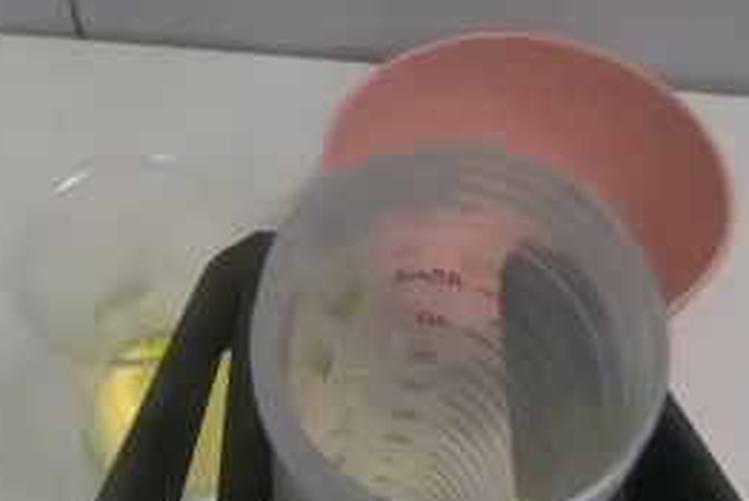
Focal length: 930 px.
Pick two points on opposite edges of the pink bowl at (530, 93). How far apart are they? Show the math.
True size ≈ 14.4 cm
Edge pixels: (374, 72), (730, 221)
Size in pixels = √((730 − 374)² + (221 − 72)²) = 386 px
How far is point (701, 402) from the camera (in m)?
0.368
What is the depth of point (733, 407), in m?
0.366
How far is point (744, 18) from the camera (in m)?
0.428
